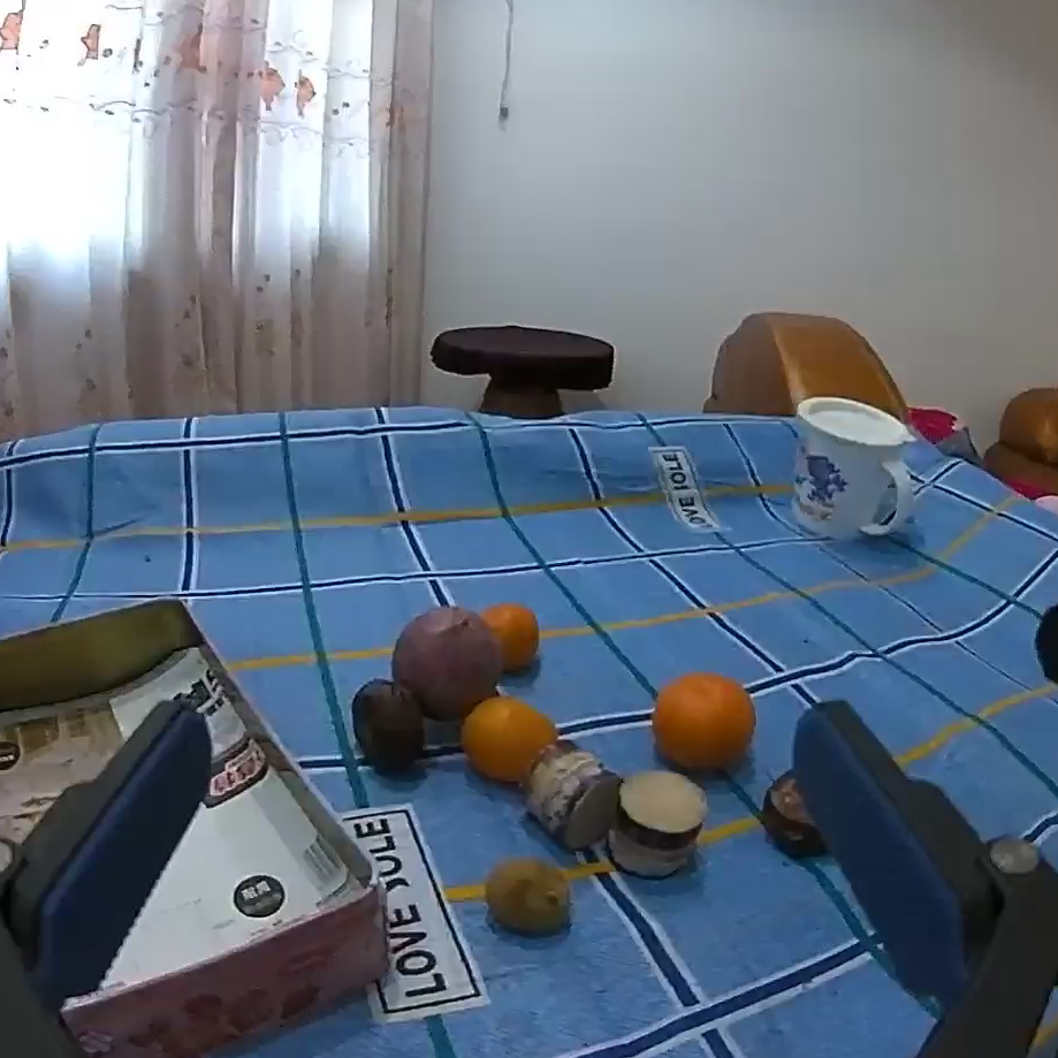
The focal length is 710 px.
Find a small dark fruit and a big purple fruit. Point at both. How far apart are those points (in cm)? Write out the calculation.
Small dark fruit: at (388, 724), depth: about 27.6 cm
Big purple fruit: at (447, 662), depth: about 29.0 cm
Gap across the image: about 3.3 cm
Depth gap = 29.0 - 27.6 = 1.4 cm
Total distance = sqrt(gap across the image^2 + depth gap^2) = sqrt(3.3^2 + 1.4^2) = 3.6 cm
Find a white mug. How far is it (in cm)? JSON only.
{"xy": [846, 469], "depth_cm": 51.2}
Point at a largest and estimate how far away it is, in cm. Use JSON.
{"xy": [702, 721], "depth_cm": 28.5}
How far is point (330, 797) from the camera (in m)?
0.267
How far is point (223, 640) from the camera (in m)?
0.362
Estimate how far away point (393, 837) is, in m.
0.249
